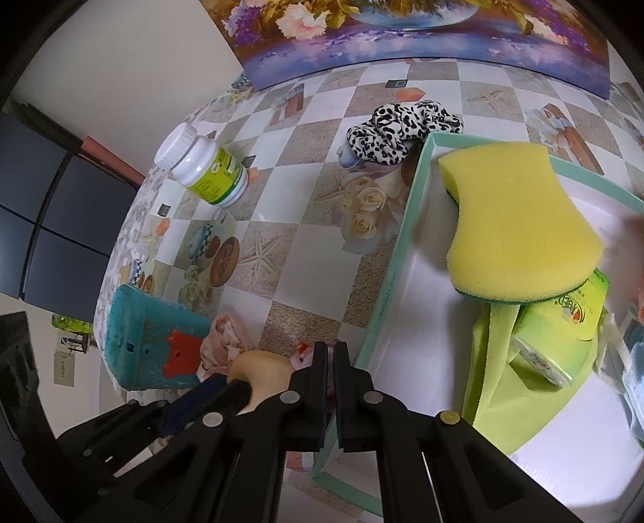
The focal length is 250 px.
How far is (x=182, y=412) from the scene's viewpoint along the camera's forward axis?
10.3 cm

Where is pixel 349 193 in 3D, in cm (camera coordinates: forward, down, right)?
(18.6, -7.1, 1.8)

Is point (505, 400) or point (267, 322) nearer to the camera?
point (505, 400)

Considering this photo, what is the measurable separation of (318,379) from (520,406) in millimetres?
104

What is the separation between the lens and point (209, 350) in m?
0.173

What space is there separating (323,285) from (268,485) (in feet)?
0.456

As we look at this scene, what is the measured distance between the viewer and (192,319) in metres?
0.187

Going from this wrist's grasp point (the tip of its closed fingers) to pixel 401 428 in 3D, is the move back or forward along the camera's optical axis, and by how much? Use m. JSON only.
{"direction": "back", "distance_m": 0.067}

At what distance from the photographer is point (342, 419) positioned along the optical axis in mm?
71

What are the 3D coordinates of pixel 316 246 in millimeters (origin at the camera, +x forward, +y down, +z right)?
(186, -28, -7)

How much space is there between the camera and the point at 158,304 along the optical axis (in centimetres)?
15.8

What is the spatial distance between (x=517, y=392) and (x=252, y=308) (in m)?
0.193

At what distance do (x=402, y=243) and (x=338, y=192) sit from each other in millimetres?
85

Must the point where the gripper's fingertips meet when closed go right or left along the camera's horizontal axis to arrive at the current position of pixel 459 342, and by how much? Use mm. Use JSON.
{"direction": "right", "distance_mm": 73}

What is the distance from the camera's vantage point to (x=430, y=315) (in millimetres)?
134

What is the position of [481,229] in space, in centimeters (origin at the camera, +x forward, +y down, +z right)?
(9.0, -2.3, 6.7)

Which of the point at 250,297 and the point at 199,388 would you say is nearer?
the point at 199,388

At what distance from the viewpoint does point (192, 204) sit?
0.979ft

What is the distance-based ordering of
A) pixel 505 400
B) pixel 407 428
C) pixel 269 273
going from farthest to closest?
pixel 269 273 > pixel 505 400 > pixel 407 428

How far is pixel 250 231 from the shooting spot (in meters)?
0.224

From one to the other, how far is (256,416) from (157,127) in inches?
41.21

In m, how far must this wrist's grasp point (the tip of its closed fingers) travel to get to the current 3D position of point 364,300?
0.045

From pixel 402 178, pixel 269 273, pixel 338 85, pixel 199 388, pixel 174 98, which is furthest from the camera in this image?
pixel 174 98

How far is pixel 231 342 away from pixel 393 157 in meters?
0.186

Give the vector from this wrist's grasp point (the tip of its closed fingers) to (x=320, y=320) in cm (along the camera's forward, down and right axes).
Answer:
(3.9, -1.1, -0.6)

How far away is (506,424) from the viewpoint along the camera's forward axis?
86 millimetres

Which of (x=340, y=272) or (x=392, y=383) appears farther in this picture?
(x=340, y=272)
